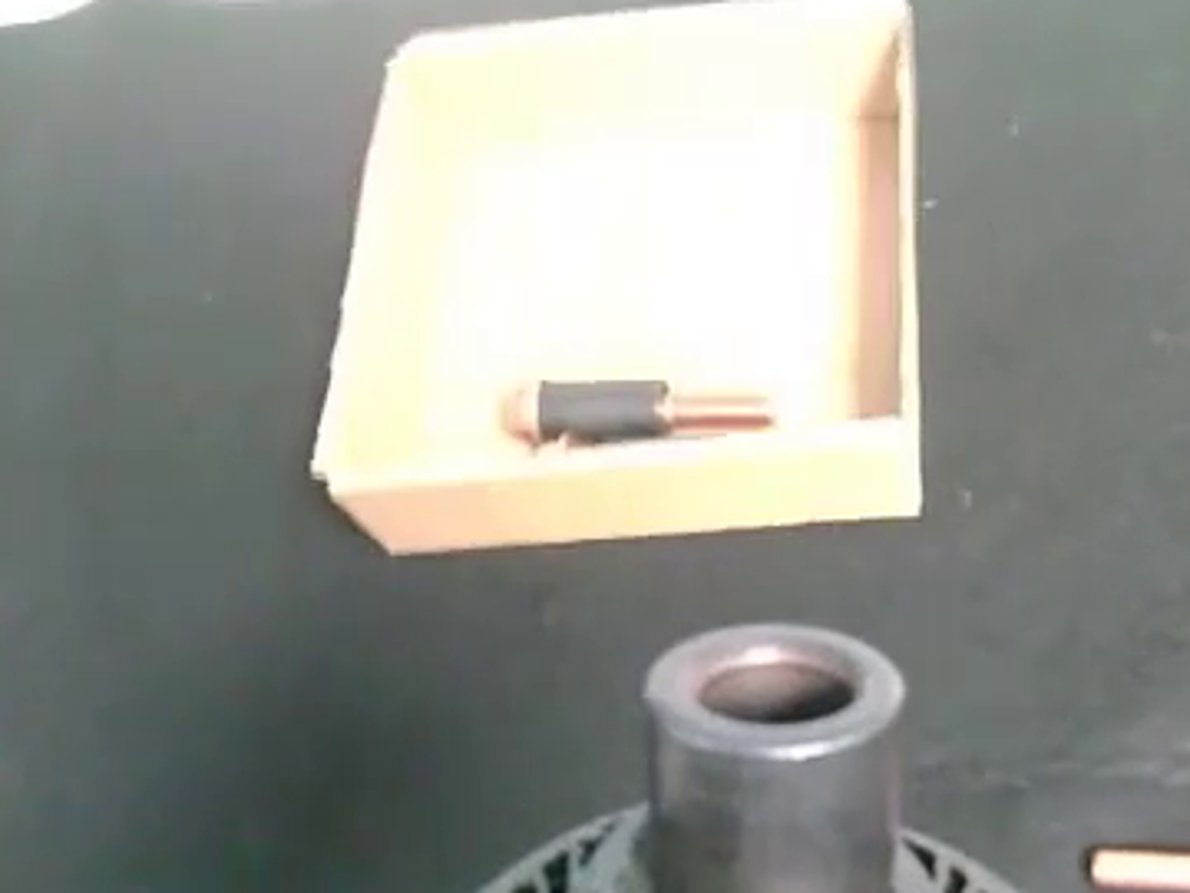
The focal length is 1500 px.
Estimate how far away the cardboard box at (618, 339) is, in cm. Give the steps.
Real size ≈ 15.1 cm
Edges: (597, 18), (632, 536)
Apparent size = √((632 − 597)² + (536 − 18)²) = 519 px
Distance = focal length × real size ÷ apparent size = 1500 × 15.1 ÷ 519 = 43.6 cm
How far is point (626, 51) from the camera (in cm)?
43.2
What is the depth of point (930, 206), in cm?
45.0
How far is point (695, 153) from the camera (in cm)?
45.8
